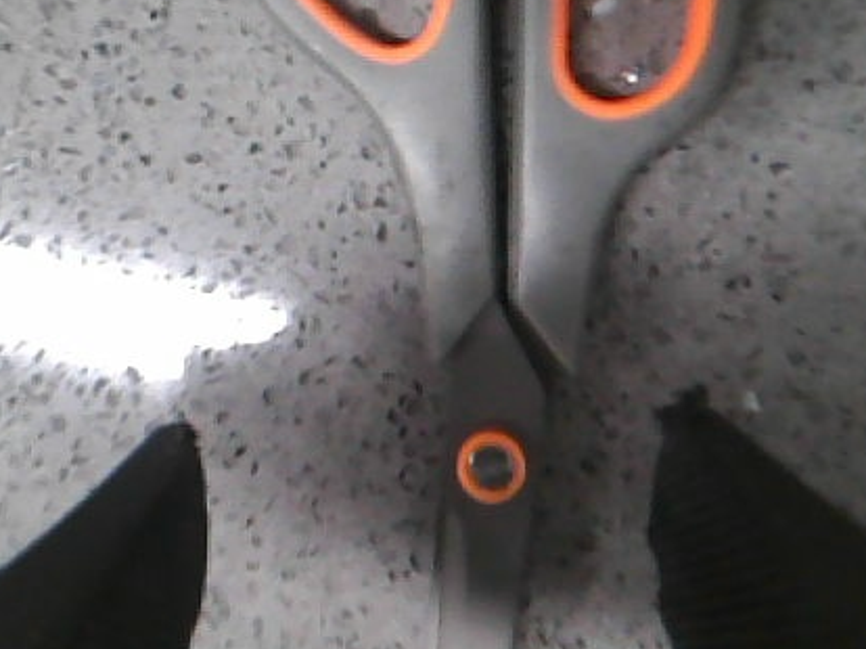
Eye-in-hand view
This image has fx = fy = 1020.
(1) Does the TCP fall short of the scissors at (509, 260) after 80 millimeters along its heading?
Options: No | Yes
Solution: No
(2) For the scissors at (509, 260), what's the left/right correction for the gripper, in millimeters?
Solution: right 11 millimeters
